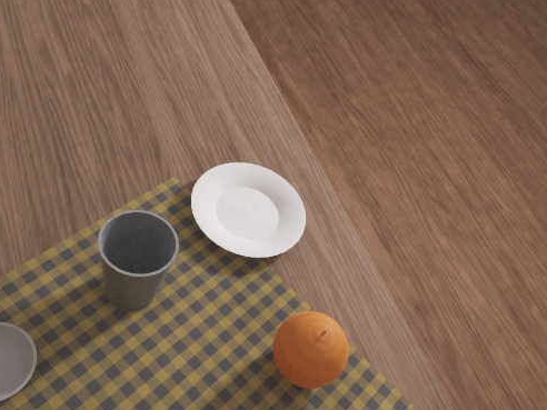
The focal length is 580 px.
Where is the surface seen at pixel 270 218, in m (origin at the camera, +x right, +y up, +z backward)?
(-0.004, -0.017, -0.732)

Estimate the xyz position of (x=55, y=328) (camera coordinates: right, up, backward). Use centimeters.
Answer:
(-22.0, -12.4, -57.2)

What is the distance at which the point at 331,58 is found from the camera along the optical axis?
2102mm

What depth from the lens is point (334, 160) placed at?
5.835ft

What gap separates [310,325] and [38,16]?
618 millimetres

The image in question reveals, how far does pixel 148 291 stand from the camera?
0.569 m

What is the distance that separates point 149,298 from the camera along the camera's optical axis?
0.591 metres

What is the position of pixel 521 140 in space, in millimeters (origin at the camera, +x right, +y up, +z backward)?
(894, 231, -2115)

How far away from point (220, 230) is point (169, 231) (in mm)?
125

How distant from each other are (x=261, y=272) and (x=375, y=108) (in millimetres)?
1420

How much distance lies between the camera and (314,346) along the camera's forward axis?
0.562m

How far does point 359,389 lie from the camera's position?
2.053ft

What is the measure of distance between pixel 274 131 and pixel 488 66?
1812mm

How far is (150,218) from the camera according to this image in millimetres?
578

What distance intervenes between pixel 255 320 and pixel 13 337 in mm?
249

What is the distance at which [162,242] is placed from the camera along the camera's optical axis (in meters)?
0.589

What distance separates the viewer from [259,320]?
2.108 ft
